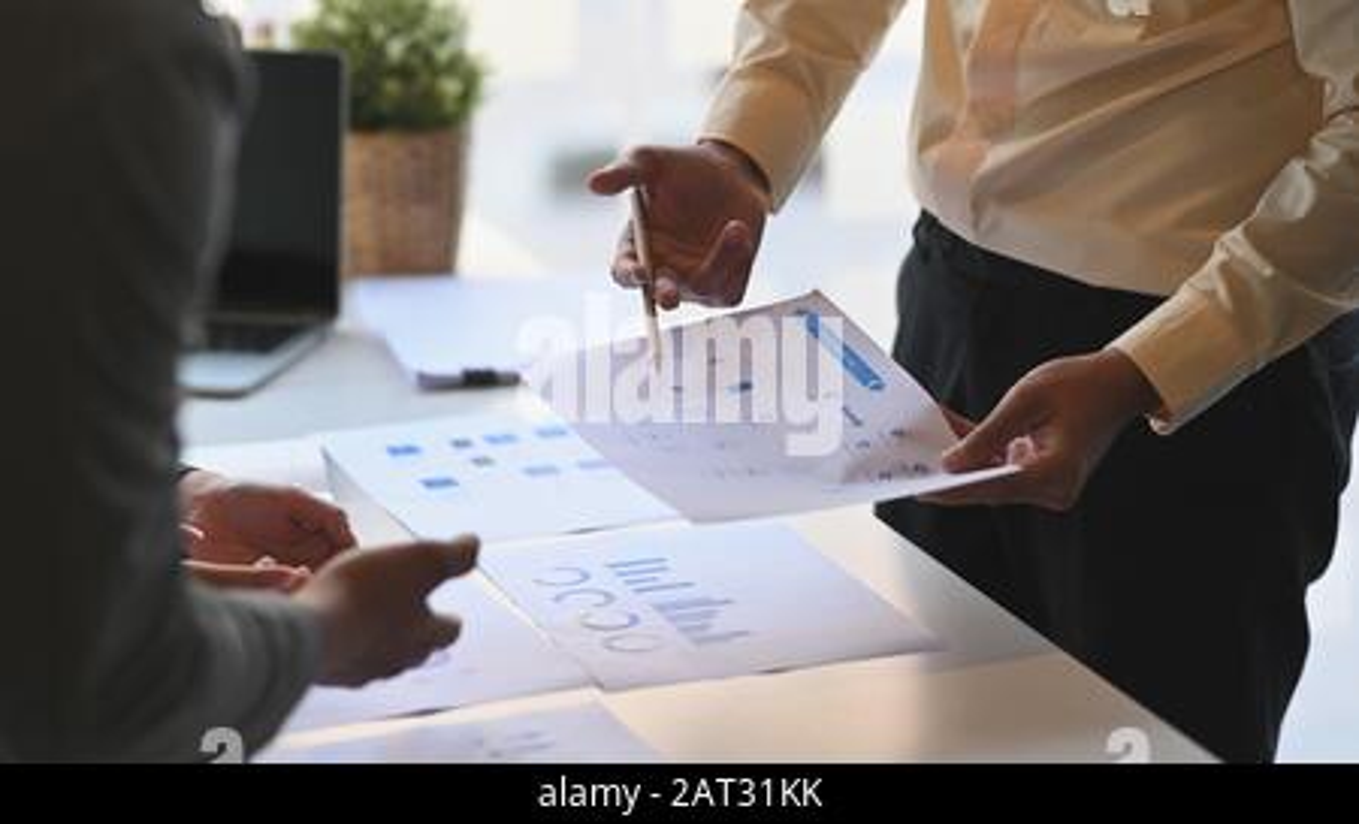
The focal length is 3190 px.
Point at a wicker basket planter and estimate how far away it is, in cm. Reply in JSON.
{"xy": [403, 200], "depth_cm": 305.7}
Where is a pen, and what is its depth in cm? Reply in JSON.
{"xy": [650, 273], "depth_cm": 234.0}
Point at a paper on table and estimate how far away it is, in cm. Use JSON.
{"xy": [759, 415], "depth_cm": 216.4}
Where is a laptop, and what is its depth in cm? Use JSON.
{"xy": [279, 230], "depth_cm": 293.1}
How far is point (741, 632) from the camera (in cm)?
210.6
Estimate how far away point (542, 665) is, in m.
2.06
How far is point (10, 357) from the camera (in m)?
1.56
